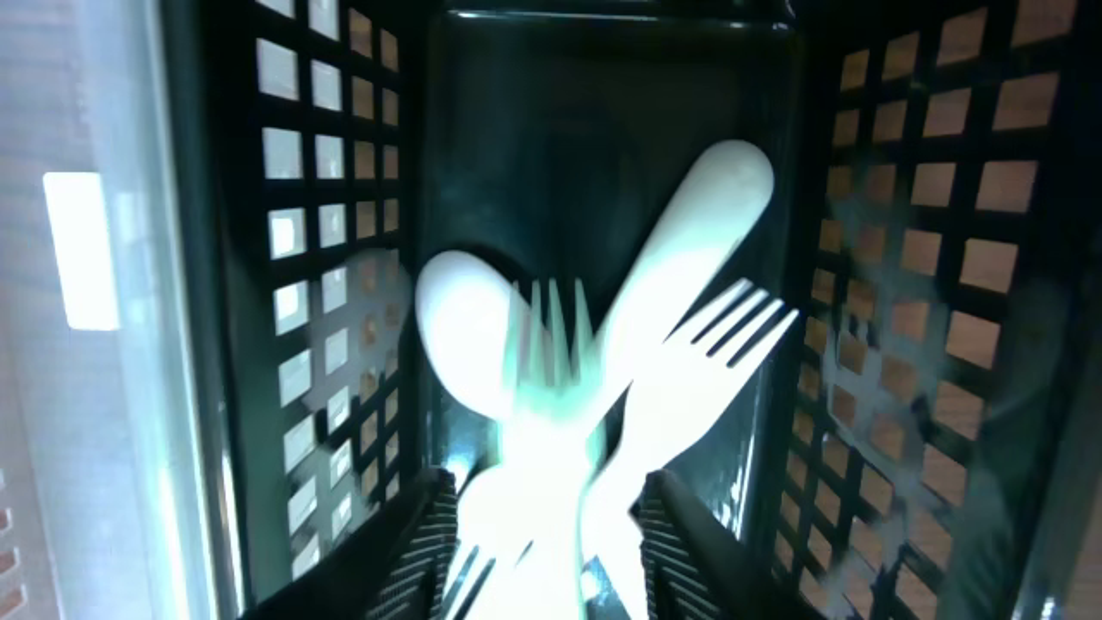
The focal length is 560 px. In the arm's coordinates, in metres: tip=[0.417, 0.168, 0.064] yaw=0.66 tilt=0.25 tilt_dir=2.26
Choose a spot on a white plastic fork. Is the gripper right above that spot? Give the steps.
White plastic fork: pixel (686, 386)
Going straight down, the gripper lands at: (548, 396)
Gap right in the picture ≈ 0.037 m
Gap up in the picture ≈ 0.003 m
Picture right, in the arm's axes = (cos(yaw), sin(yaw)) = (cos(0.66), sin(0.66)) = (0.790, 0.613)
Picture up, in the arm's axes = (-sin(yaw), cos(yaw)) = (-0.613, 0.790)
Move = gap right × picture right + gap up × picture up = 0.037 × (0.790, 0.613) + 0.003 × (-0.613, 0.790) = (0.027, 0.025) m
Target = tip + move = (0.417, 0.168) + (0.027, 0.025) = (0.444, 0.193) m
Length of the move = √(0.027² + 0.025²) = 0.037 m
Lined up (within 0.02 m)? 0.037 ≥ 0.02, so no
